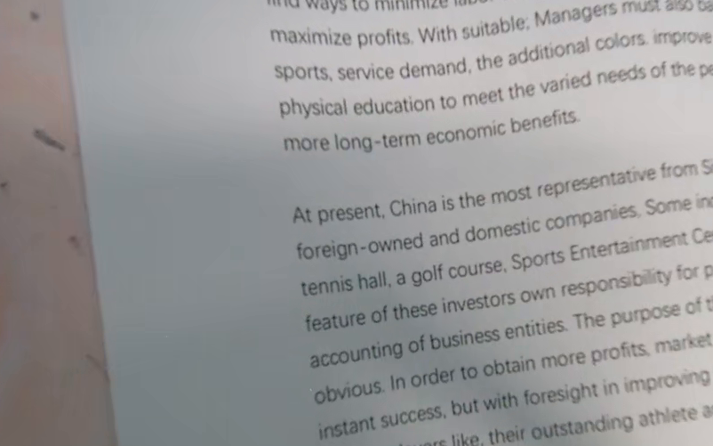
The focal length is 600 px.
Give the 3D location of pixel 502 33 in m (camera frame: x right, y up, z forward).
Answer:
(0.032, 0.036, 0.129)

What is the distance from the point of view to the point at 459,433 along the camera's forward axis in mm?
110

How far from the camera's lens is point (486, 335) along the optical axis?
0.116m

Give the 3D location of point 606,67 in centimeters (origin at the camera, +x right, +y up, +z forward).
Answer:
(5.3, 3.0, 12.5)

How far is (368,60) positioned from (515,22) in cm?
3.3

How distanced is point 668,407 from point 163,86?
11.1 centimetres

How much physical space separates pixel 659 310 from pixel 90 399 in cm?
10.7

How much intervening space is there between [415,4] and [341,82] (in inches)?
0.90

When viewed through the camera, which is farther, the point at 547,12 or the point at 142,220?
the point at 547,12

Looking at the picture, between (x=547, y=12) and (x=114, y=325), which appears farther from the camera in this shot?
(x=547, y=12)

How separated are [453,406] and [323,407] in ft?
0.082

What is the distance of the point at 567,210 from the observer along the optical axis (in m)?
0.121

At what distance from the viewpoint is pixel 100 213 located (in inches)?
4.17

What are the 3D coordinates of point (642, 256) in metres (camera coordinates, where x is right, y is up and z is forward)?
(0.059, -0.007, 0.117)

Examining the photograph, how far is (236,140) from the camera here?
0.115 m

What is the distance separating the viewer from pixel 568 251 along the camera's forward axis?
0.390 ft

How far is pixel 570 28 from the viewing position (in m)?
0.128

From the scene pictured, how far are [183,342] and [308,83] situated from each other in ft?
0.166

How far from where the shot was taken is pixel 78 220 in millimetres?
105

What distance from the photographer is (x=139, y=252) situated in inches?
4.20
